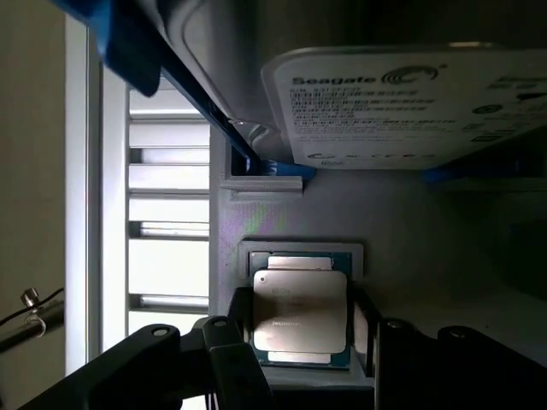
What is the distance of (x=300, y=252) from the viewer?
15.7cm

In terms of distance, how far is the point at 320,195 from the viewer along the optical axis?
0.165 meters

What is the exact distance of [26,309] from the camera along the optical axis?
337 millimetres

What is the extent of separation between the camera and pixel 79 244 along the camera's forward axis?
183 millimetres

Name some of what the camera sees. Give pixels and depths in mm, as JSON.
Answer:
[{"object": "Seagate hard drive", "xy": [402, 102], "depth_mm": 63}]

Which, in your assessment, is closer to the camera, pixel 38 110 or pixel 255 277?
pixel 255 277

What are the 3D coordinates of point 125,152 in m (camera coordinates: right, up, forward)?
(-0.080, 0.031, 0.181)

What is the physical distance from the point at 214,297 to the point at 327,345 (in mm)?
62

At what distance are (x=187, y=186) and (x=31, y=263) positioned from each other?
4.213 feet

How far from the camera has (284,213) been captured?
16.6 centimetres

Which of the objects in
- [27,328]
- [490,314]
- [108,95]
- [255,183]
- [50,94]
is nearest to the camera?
[255,183]

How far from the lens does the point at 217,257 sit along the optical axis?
169 millimetres

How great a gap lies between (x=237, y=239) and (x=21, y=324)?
33.6cm

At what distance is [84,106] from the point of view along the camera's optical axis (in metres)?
0.181

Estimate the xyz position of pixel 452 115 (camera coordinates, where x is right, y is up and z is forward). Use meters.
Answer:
(0.038, 0.020, 0.071)

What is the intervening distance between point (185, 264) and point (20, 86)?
1371mm

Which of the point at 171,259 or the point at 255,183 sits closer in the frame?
the point at 255,183

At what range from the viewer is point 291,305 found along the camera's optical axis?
0.142 m
